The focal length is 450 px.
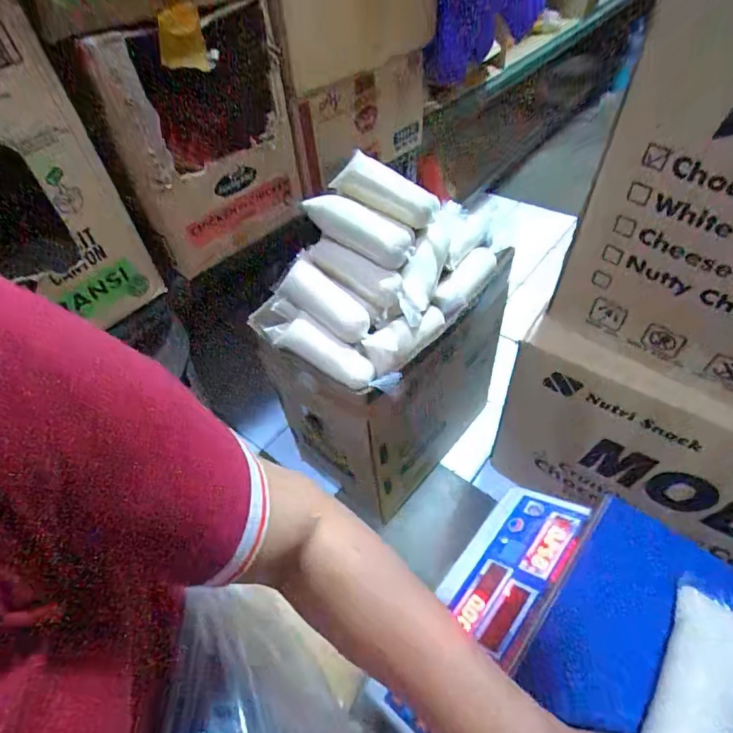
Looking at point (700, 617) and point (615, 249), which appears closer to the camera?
point (700, 617)

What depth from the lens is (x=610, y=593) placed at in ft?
1.312

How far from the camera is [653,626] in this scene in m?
0.378

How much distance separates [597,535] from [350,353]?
33.0 centimetres

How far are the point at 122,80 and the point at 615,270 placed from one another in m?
0.565

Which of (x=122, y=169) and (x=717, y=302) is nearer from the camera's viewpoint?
(x=717, y=302)

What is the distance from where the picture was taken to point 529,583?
44.3 cm

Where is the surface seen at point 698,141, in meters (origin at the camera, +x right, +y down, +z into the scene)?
(0.288, -0.196, 0.390)

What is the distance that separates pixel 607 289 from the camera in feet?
1.793

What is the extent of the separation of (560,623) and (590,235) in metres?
0.412

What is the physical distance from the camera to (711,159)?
394 millimetres

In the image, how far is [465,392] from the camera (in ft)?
2.756

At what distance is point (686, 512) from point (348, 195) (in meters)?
0.622

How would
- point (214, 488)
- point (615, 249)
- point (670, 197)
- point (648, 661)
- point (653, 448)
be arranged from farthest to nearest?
point (653, 448) → point (615, 249) → point (670, 197) → point (648, 661) → point (214, 488)

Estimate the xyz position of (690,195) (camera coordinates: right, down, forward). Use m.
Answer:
(0.308, -0.163, 0.426)

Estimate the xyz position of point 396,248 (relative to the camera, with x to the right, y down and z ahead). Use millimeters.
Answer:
(37, -143, 546)

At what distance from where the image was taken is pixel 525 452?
77.8 cm

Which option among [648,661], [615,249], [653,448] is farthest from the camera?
[653,448]

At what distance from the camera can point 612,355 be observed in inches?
23.20

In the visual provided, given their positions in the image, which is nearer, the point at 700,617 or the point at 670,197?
the point at 700,617

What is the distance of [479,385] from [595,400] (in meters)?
0.290

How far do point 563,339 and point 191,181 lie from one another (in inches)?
21.01

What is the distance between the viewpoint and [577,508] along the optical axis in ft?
1.583
